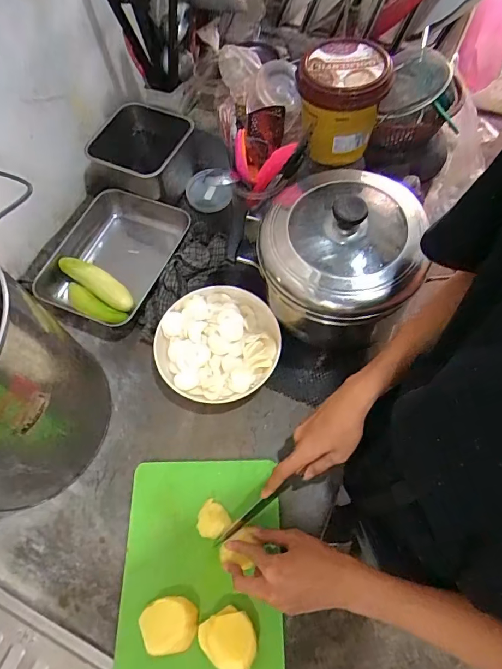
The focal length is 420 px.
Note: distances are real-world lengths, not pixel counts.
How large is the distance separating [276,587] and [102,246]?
2.022 ft

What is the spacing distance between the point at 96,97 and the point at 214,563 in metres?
0.78

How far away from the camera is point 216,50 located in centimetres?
73.7

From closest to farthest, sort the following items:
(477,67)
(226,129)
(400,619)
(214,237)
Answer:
(400,619) < (226,129) < (214,237) < (477,67)

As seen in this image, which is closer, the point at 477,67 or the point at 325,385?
the point at 325,385

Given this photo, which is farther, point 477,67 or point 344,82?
point 477,67

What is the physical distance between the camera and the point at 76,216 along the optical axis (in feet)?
2.51

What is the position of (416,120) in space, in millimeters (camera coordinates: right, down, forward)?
(273, -354, 699)

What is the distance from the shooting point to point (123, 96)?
80.6cm

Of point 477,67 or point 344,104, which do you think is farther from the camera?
point 477,67

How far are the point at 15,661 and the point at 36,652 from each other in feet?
0.08

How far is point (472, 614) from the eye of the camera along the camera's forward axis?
1.271 ft

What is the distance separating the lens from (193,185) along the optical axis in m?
0.81

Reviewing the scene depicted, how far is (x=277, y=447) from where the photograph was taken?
601mm

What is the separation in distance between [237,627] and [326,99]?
66.5 centimetres

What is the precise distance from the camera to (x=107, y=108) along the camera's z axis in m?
0.78

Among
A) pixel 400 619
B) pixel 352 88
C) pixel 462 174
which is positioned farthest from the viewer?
pixel 462 174

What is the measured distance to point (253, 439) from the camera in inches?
24.04

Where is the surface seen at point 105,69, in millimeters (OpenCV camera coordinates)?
(-258, -470, 749)

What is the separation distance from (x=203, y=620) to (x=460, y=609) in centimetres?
29.4

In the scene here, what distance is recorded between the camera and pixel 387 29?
82.8 centimetres

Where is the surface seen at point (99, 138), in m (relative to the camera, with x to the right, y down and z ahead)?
(-0.279, -0.359, 0.776)

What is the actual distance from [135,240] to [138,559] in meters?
0.55
